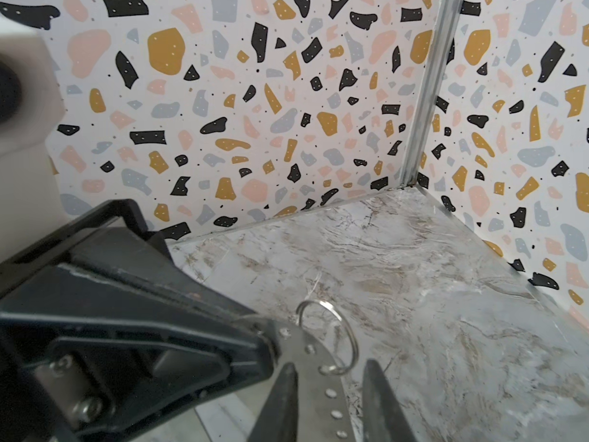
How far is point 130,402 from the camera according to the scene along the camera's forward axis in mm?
130

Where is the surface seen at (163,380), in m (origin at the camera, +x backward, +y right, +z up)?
(-0.127, -0.045, -0.052)

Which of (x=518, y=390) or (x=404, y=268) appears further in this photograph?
(x=404, y=268)

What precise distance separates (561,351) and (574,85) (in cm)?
39.1

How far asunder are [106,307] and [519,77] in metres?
0.681

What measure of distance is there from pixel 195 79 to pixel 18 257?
487mm

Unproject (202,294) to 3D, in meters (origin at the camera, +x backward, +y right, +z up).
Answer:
(-0.116, -0.030, -0.023)

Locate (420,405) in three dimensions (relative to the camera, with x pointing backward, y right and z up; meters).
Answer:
(-0.425, 0.165, -0.221)

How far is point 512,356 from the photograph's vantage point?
471mm

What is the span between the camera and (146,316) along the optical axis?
4.26 inches

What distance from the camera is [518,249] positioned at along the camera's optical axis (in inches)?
23.99

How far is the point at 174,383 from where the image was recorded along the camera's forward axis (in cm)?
12.3

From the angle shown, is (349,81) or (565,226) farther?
(349,81)

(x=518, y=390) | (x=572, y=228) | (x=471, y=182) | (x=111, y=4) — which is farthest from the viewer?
(x=471, y=182)

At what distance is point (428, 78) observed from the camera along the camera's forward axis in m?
0.692

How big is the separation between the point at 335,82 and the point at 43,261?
61.1cm

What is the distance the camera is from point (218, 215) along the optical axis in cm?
72.1

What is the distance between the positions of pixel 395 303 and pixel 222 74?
47.0 centimetres

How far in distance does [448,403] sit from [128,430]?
1.396ft

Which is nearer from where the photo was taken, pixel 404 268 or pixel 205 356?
pixel 205 356

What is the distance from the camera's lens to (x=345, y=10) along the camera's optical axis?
22.42 inches

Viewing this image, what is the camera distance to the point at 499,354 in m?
0.473

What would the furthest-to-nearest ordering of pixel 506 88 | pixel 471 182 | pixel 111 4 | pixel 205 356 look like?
pixel 471 182, pixel 506 88, pixel 111 4, pixel 205 356
